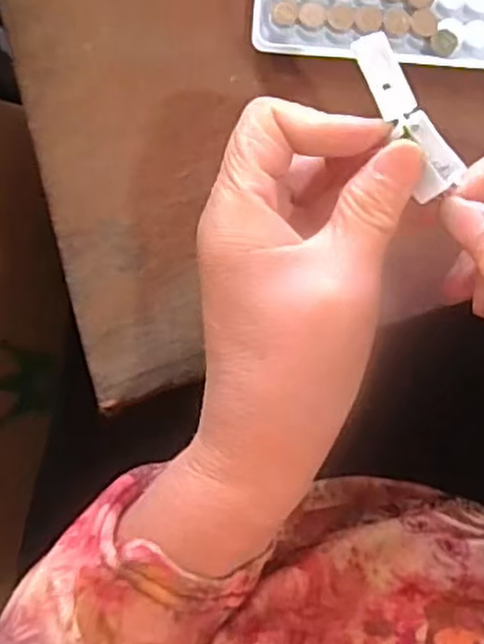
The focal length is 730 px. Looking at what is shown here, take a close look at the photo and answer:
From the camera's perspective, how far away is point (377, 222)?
0.726 ft

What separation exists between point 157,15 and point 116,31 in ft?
0.06

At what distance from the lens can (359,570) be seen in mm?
295

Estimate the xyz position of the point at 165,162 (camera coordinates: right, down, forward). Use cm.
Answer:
(-3.0, -6.5, 29.2)

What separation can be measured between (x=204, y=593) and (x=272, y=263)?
107 mm

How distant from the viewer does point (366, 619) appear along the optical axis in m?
0.28

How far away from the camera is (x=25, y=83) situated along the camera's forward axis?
297 millimetres

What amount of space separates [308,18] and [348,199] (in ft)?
0.34

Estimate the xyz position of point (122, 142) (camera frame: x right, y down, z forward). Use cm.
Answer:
(-4.8, -7.3, 29.3)

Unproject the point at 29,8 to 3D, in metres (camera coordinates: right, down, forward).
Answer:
(-0.087, -0.130, 0.297)

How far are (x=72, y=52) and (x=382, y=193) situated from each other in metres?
0.15

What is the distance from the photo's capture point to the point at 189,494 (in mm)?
239

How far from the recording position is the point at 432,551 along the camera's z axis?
0.31 meters

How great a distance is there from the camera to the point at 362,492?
428 mm

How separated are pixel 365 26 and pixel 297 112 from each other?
89 millimetres

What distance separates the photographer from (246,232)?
217mm

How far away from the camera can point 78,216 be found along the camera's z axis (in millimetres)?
294
